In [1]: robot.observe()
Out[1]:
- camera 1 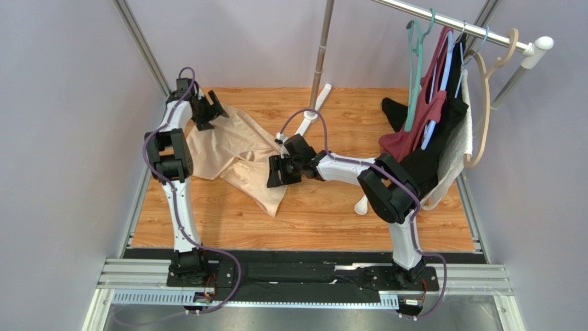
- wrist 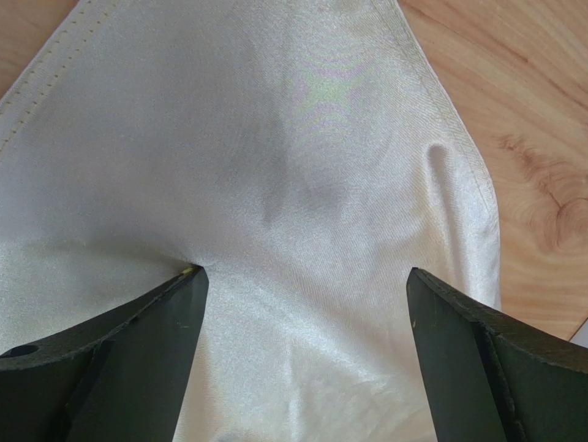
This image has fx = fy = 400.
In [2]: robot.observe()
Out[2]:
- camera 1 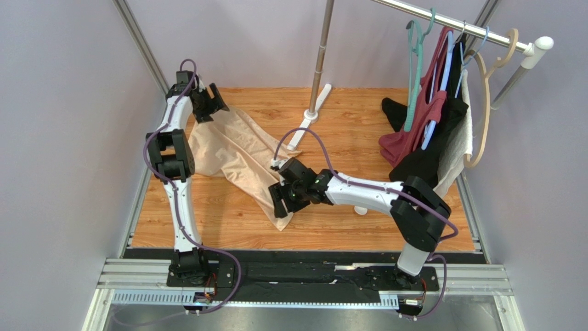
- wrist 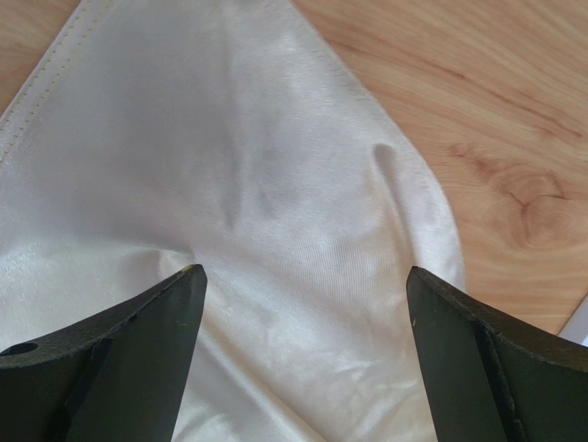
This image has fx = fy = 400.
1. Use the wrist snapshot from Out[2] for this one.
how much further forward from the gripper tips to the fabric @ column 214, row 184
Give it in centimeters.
About 4.1 cm, forward only.
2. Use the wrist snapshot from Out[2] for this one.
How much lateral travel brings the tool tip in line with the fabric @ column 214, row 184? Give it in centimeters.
4.0 cm to the left to line up with the fabric @ column 214, row 184.
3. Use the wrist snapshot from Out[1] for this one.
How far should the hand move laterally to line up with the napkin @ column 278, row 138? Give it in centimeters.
Maybe 1.0 cm to the left.
